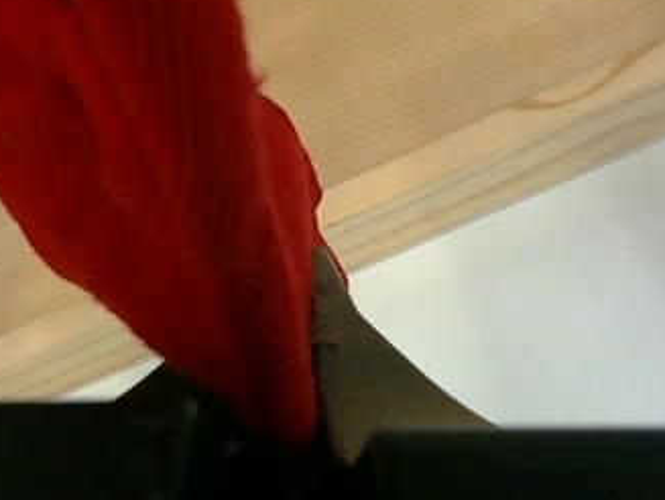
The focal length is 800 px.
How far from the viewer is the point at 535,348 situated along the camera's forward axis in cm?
33.0

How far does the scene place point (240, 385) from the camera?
3.31 inches

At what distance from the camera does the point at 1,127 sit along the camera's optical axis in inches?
2.82

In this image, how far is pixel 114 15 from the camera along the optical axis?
0.217 feet

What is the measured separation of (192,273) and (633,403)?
26.9 centimetres

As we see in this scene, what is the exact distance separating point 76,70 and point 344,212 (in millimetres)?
249

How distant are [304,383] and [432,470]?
5.4cm

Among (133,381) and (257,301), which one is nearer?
(257,301)

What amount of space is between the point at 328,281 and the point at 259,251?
45 millimetres

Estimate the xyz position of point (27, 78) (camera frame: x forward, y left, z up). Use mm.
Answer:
(71, 28, 16)

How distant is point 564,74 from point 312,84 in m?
0.124

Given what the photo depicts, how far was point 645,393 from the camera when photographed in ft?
1.022

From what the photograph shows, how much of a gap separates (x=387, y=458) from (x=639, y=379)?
0.990 feet

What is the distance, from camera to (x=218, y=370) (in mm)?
87

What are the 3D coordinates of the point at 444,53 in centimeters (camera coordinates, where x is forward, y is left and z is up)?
(38.6, -5.5, 9.7)

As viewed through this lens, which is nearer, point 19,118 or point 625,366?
point 19,118

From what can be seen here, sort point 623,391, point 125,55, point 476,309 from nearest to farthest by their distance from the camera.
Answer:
point 125,55 < point 623,391 < point 476,309

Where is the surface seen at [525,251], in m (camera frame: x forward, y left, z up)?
(0.345, -0.082, 0.000)

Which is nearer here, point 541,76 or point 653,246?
point 653,246

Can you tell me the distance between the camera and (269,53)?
420mm

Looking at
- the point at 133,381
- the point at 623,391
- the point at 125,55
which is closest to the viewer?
the point at 125,55

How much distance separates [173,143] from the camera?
7.2cm

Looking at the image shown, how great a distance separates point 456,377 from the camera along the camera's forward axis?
13.20 inches
